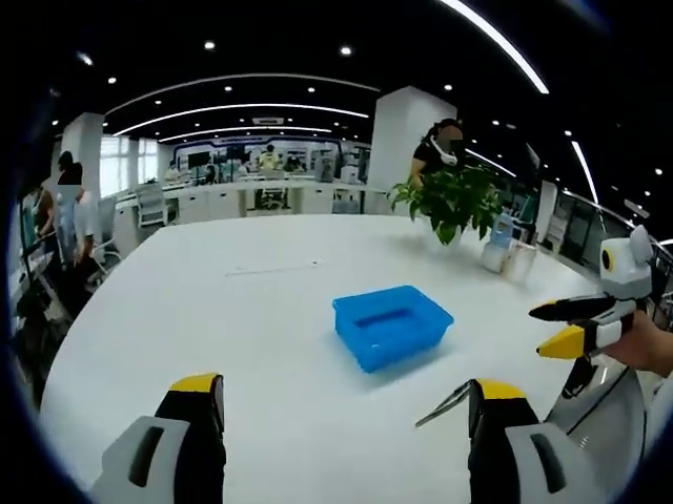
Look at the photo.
Query: In terms of distance from the camera, by what margin does pixel column 442, row 253 exceed pixel column 309, row 391?
Result: 524 millimetres
Query: Is pixel column 317, row 435 nearer the camera than pixel column 451, row 293, or is it the reverse?
Result: pixel column 317, row 435
Query: Camera distance of pixel column 297, row 221?
Result: 957 millimetres
